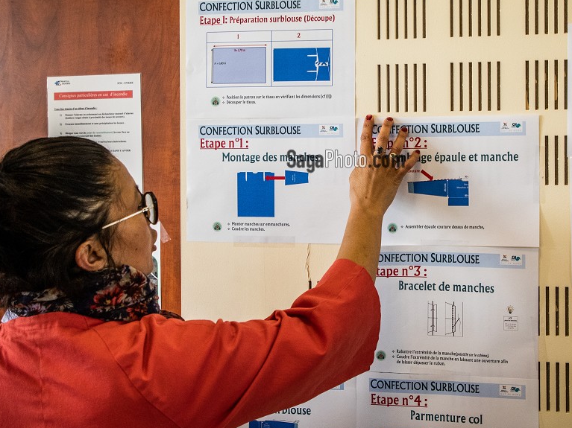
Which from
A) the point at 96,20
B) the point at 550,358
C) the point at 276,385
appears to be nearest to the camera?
the point at 276,385

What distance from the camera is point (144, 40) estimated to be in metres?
1.44

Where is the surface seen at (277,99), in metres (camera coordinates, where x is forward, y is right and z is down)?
(1.19, -0.02, -0.24)

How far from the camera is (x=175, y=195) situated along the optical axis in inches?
57.9

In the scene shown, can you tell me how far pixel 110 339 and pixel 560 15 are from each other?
3.25ft

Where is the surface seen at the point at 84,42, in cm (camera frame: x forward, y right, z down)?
(148, -51, -45)

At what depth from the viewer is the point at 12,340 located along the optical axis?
0.94 meters

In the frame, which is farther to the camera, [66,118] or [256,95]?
[66,118]

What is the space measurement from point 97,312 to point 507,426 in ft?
2.66

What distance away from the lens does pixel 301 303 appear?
98cm

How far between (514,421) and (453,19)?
0.82m

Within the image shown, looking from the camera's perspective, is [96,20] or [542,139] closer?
[542,139]

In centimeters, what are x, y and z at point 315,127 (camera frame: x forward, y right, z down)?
(117, 6, -18)

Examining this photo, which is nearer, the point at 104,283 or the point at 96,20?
the point at 104,283

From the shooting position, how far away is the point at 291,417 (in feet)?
4.13

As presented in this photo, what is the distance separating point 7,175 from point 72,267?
0.17 m

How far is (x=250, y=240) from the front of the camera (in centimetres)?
124

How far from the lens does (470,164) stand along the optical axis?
1.10 metres

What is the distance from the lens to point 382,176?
3.54 ft

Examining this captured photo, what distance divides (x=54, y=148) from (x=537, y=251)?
0.89m

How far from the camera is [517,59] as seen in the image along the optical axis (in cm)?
106

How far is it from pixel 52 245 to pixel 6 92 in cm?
85

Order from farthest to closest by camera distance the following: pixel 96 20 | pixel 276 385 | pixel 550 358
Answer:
pixel 96 20
pixel 550 358
pixel 276 385
